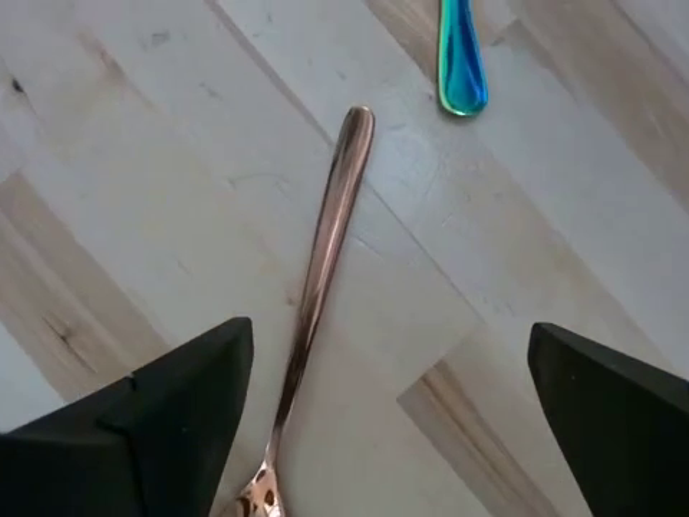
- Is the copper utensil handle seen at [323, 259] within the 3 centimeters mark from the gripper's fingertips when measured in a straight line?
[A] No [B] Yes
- [A]
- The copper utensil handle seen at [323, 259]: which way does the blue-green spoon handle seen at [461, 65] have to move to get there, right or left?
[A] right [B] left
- [B]
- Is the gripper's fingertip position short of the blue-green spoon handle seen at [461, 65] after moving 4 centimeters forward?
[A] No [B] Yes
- [B]
